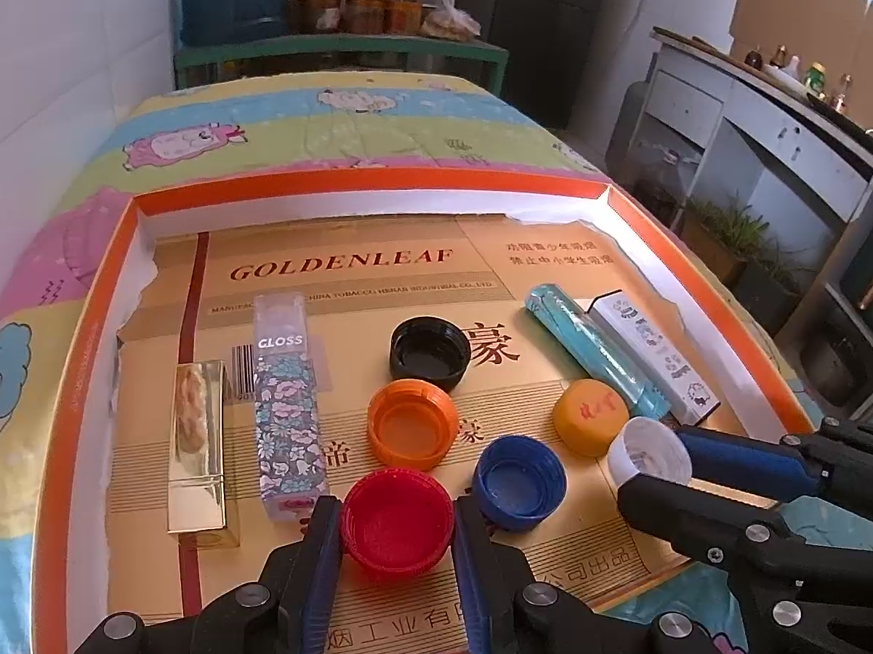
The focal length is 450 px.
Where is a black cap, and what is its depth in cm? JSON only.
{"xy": [429, 354], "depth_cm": 17.1}
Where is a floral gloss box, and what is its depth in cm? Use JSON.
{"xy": [286, 405], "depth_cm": 13.6}
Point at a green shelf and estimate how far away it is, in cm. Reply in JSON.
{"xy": [336, 44], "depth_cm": 79.4}
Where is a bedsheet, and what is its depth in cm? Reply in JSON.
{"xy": [336, 128], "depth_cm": 35.5}
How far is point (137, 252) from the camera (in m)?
0.197
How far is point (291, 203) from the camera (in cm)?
22.6
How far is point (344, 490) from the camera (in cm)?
14.3
